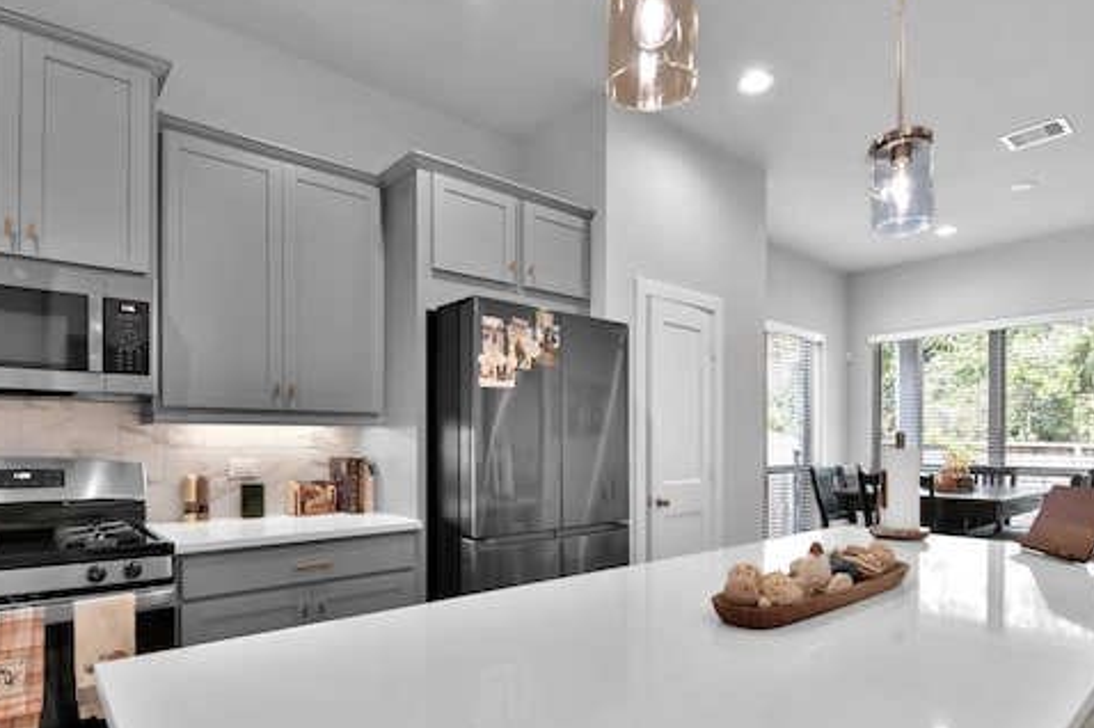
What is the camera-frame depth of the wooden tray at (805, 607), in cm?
121.8
